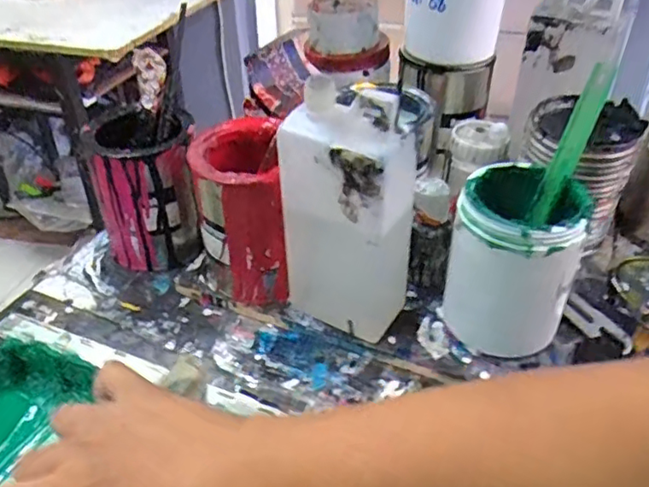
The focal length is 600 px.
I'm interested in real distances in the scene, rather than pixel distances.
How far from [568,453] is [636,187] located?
52.4 cm

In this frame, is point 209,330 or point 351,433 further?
point 209,330

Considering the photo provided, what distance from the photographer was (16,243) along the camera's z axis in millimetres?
2150

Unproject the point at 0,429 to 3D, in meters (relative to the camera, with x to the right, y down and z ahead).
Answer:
(-0.267, 0.153, 0.496)

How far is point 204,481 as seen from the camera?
1.001 feet

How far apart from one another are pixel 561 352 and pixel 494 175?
0.165m

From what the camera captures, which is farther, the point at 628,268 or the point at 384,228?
the point at 628,268

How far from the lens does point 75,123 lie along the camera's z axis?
1530mm

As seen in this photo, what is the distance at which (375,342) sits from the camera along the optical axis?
539 mm

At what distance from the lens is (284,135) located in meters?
0.457

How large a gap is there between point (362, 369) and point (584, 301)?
220mm

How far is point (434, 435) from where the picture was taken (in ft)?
0.947

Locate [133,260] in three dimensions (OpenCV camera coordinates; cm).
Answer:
(-20.2, 1.8, 63.9)

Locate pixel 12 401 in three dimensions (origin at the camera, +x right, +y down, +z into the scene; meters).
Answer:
(-0.262, 0.133, 0.506)

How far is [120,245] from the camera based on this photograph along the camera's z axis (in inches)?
25.13

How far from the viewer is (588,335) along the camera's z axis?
0.544 m

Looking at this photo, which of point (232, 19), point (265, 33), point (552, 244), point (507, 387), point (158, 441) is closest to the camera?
point (507, 387)

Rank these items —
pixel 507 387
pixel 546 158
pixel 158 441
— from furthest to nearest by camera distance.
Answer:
pixel 546 158 → pixel 158 441 → pixel 507 387

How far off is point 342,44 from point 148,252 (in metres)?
0.315

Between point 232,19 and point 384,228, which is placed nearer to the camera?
point 384,228

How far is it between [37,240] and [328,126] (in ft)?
6.531

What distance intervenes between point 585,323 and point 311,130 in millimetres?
309

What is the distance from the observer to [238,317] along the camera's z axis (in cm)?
58.7
